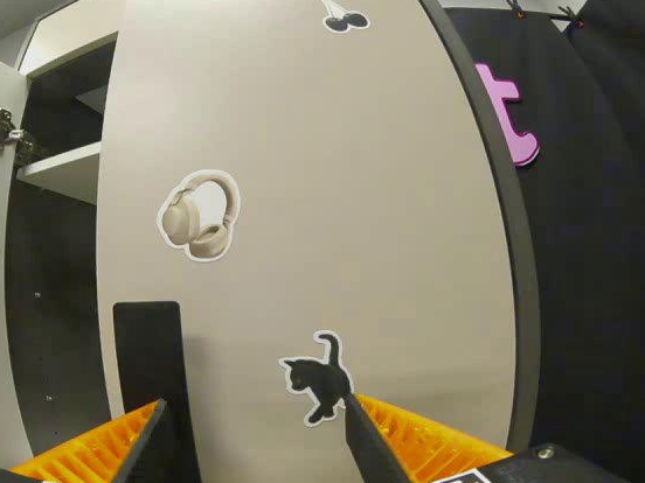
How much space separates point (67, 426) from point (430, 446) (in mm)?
518

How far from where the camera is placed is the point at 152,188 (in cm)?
24.0

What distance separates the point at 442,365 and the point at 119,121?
30.8 cm

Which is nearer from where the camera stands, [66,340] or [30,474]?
[30,474]

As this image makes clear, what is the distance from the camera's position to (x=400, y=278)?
0.755 ft

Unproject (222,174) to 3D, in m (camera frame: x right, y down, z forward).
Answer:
(-0.067, -0.052, 0.242)

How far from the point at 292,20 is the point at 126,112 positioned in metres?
0.166

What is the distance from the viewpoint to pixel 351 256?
233 millimetres

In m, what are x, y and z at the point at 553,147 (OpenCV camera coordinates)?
(0.518, -0.218, 0.683)

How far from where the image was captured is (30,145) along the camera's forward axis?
36.2 cm

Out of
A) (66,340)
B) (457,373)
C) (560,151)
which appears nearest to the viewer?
(457,373)

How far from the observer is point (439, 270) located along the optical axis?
230mm

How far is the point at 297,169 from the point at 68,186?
0.366m

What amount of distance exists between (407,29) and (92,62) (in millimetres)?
390

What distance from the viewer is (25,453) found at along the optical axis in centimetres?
27.4

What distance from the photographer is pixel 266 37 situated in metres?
0.261

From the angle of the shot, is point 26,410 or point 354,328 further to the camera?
point 26,410

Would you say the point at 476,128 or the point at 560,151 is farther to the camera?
the point at 560,151

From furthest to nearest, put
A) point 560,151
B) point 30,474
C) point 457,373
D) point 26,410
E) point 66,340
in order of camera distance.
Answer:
point 560,151 → point 66,340 → point 26,410 → point 457,373 → point 30,474

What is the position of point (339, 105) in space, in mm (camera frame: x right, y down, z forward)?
(15, -109, 250)

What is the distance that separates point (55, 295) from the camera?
409 millimetres

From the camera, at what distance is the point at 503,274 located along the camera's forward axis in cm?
22.7

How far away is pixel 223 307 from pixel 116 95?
0.705 feet
